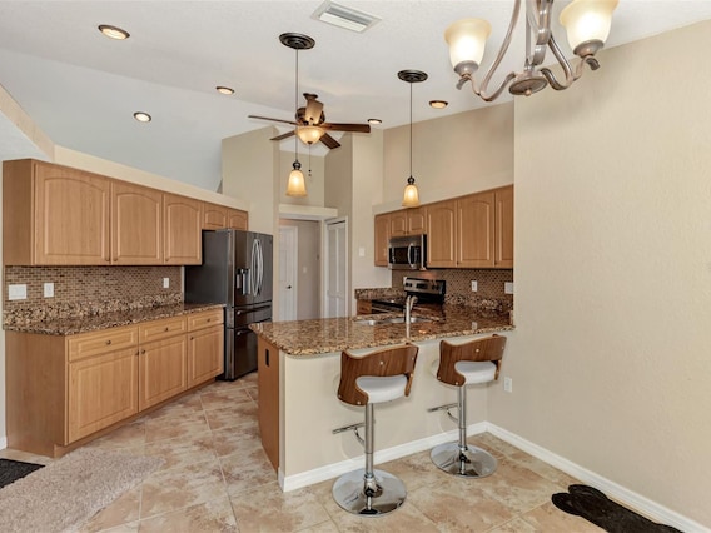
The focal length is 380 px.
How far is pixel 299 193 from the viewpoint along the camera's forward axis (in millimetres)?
3337

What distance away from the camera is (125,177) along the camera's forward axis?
11.6 ft

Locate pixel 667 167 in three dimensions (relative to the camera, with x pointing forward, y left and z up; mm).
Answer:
(2119, -1711, 546)

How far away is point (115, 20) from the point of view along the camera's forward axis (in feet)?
8.32

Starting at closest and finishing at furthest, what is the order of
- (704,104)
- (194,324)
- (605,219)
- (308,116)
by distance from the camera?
(704,104)
(605,219)
(308,116)
(194,324)

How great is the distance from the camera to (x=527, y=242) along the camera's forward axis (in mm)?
2879

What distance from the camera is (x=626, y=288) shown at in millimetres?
2294

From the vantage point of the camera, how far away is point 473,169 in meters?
4.32

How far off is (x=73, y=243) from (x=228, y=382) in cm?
223

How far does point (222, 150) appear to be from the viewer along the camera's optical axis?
5477 millimetres

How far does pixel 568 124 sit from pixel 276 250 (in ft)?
12.4

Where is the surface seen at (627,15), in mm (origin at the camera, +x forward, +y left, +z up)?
(2095, -1476, 1362)

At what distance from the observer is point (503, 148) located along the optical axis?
395cm

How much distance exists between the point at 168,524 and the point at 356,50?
3.27m

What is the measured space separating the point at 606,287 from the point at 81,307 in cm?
418

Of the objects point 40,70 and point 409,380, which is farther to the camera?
point 40,70

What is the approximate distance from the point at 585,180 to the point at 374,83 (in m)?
1.98

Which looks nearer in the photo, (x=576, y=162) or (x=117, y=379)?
(x=576, y=162)

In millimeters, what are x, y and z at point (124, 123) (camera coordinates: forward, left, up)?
(4515, 2740, 1699)

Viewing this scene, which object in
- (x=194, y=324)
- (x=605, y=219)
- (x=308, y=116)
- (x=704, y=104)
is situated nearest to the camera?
(x=704, y=104)

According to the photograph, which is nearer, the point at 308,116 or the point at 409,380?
the point at 409,380

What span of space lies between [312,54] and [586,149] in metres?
2.06

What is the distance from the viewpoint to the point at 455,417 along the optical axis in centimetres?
295
